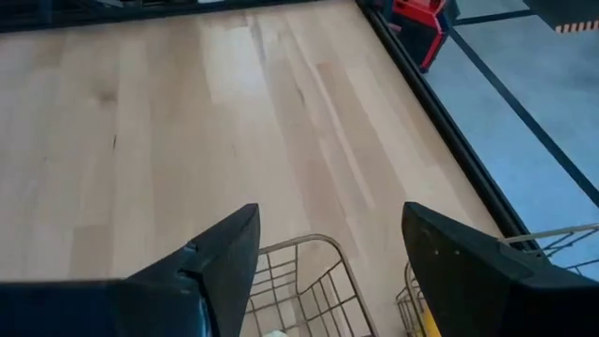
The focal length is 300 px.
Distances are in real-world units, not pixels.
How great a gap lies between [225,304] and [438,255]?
0.06m

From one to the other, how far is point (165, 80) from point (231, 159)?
198 millimetres

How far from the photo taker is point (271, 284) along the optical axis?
0.35 metres

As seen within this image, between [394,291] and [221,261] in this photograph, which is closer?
[221,261]

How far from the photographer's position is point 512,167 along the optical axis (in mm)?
1500

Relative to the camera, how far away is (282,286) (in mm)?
350

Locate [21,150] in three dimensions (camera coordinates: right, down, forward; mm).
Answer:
(-385, -24, 421)

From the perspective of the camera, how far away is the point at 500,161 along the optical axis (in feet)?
4.96

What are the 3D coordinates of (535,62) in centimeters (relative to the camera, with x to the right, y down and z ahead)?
(152.9, -67.6, 194.0)

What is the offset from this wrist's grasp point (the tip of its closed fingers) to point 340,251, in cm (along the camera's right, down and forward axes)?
(2.3, 4.9, 13.6)

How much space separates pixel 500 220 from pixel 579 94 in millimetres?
2067

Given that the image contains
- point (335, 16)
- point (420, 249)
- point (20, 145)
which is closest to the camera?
point (420, 249)

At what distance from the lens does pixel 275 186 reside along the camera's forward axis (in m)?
0.41

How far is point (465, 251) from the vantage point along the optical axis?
0.230 ft

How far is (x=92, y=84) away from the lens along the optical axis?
49.1cm

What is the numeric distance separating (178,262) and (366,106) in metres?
0.47

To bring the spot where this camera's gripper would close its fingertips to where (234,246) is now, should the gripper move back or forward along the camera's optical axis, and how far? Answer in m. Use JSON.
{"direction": "back", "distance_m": 0.031}

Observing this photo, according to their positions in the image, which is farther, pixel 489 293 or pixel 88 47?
pixel 88 47

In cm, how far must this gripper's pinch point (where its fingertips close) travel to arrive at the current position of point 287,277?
27.1

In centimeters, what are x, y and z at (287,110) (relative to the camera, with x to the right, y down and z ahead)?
(-1.7, -9.0, 48.6)

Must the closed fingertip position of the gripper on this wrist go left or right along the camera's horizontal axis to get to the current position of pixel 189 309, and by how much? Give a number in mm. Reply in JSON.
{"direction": "left", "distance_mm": 30}

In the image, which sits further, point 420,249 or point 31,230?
point 31,230

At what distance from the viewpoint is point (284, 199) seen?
40.6cm

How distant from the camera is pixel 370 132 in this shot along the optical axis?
474mm

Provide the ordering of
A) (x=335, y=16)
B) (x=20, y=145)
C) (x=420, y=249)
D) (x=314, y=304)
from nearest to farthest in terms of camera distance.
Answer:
(x=420, y=249)
(x=314, y=304)
(x=20, y=145)
(x=335, y=16)

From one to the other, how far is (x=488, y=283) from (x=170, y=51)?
59.7 cm

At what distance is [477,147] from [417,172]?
133.7cm
